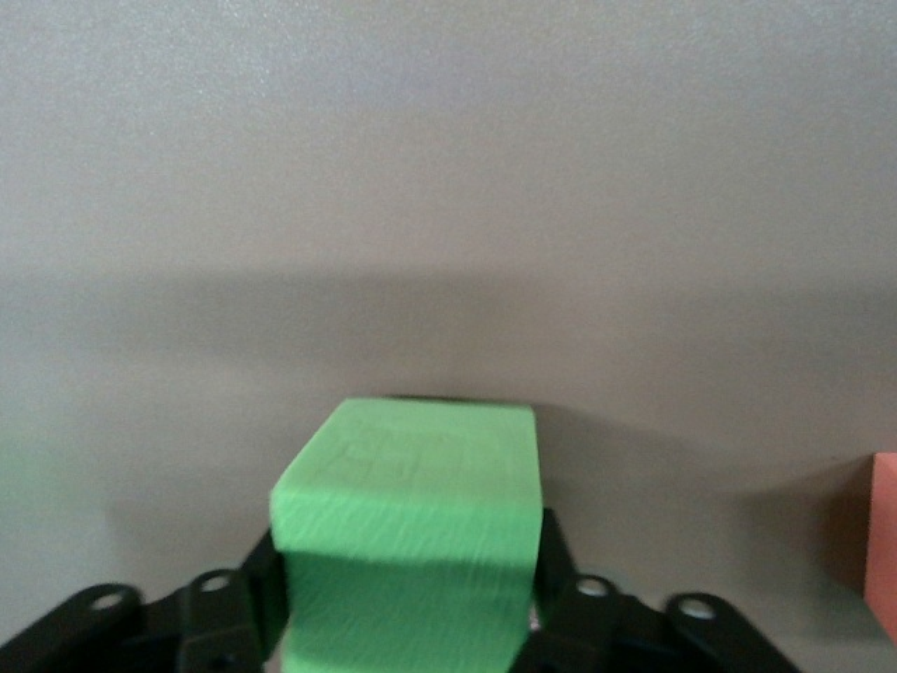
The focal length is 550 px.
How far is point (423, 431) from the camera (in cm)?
15.3
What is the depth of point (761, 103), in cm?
14.4
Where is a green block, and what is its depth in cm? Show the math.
Pixel: (407, 511)
Edge pixels: (274, 535), (538, 535)
Span in pixels = 538 - 274 = 264 px
Real span ≈ 6.0 cm
Distance from the camera = focal length · real span / span in pixels = 550 · 6.0 / 264 = 12.5 cm
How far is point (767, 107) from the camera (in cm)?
14.4
